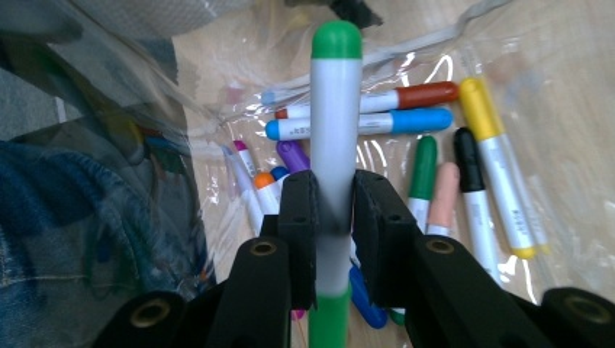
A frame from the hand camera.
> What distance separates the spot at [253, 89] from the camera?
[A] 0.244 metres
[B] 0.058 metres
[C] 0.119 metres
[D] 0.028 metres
A
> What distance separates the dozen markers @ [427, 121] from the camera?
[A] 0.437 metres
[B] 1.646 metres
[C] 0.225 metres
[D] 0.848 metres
C
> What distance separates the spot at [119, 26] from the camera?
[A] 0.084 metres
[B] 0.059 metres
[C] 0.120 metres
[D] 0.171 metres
A
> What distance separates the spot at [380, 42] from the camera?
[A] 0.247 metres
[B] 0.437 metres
A
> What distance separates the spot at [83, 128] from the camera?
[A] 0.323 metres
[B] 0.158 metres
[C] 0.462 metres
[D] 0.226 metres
A
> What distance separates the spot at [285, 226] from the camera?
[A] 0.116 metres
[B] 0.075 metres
B
